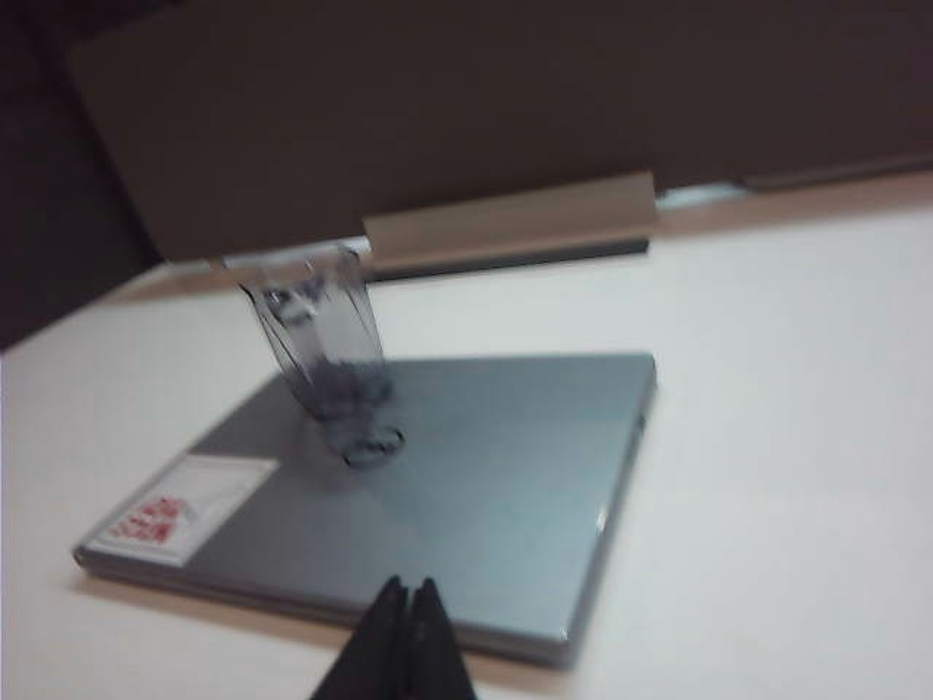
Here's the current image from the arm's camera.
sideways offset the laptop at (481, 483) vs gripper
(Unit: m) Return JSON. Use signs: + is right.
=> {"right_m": 0.008}
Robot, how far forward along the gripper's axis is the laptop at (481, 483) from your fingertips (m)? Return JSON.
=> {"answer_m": 0.212}
